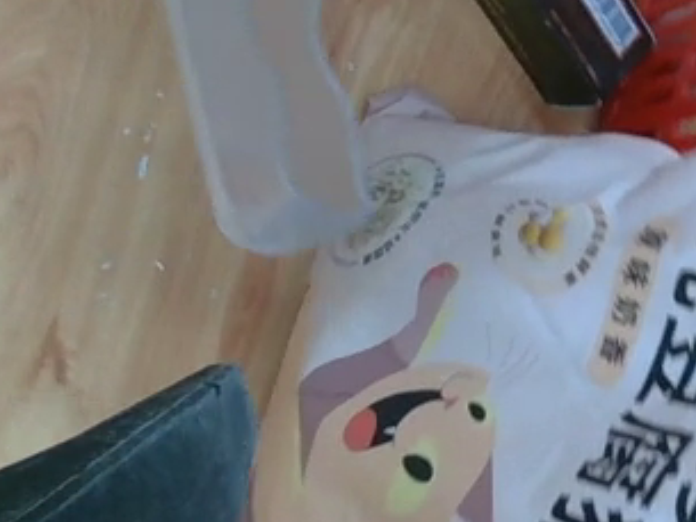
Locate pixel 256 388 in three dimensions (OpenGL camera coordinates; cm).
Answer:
(-3.4, -5.1, -39.9)

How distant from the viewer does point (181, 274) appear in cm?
38.4

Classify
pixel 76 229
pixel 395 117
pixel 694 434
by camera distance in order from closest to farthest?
1. pixel 694 434
2. pixel 76 229
3. pixel 395 117

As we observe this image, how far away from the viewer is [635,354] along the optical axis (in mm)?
275

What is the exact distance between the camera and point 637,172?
29.8cm

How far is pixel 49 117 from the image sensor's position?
0.362 metres

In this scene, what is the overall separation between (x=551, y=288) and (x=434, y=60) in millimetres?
171

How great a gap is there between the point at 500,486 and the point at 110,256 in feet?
0.577

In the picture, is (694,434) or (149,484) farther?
(694,434)

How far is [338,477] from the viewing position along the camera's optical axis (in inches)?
12.14

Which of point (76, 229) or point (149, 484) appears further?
point (76, 229)

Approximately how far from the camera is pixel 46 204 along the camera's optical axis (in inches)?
14.26

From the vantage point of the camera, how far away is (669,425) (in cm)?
25.4

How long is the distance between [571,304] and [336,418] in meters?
0.085

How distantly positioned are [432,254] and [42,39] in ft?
0.508

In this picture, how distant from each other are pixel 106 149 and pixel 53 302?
57mm

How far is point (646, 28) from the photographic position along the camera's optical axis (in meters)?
0.434

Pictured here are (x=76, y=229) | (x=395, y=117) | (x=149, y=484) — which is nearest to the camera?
(x=149, y=484)

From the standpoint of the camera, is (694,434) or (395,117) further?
(395,117)

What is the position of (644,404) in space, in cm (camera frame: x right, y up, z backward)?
(8.4, -4.1, -26.6)

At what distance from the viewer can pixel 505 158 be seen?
33.8 cm

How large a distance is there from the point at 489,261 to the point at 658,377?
0.065 meters

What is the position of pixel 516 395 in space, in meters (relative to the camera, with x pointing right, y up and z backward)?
(0.052, -0.041, -0.291)
